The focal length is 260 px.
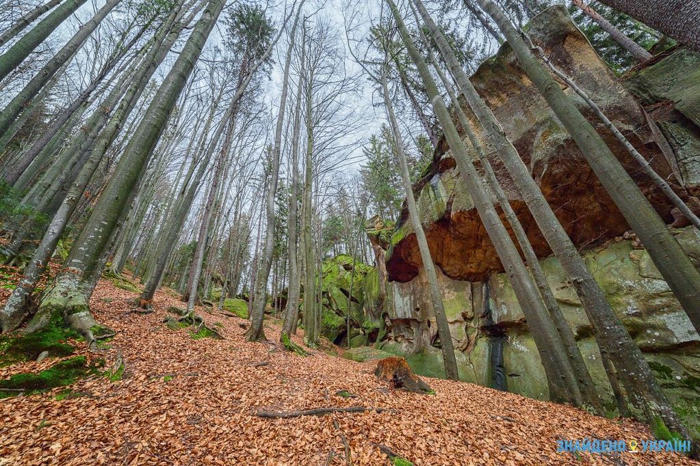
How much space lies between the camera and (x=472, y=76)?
10.1 m

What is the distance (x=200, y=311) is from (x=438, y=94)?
13926 mm

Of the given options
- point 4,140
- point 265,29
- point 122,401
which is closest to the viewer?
point 122,401

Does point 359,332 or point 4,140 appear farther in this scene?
point 359,332

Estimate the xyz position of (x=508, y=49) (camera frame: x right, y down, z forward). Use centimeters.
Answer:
(570, -663, 931)

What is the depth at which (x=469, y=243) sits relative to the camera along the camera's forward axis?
34.9ft

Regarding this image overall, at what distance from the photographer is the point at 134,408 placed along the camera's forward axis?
2.83m

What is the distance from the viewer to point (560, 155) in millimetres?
7520

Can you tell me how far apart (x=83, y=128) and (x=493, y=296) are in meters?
15.0

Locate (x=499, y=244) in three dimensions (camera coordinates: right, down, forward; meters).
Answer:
(3.52, 0.27, 6.09)

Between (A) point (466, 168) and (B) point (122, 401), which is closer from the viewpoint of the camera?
(B) point (122, 401)

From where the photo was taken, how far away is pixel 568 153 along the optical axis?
24.3 feet

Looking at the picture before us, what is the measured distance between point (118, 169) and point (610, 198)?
12054 millimetres

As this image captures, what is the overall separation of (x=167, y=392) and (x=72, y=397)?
2.86 ft

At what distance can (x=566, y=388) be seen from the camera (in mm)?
5016

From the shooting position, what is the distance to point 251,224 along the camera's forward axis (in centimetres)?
2369

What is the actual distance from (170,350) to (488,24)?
12729 mm

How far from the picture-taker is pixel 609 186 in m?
4.27

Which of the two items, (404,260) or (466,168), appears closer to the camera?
(466,168)

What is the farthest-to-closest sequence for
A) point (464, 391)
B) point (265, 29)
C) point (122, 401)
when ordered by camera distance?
point (265, 29) → point (464, 391) → point (122, 401)

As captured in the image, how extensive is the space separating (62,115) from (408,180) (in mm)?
15883

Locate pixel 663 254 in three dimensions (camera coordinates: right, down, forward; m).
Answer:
(4.52, 0.31, 3.72)

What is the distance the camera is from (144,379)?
339 cm
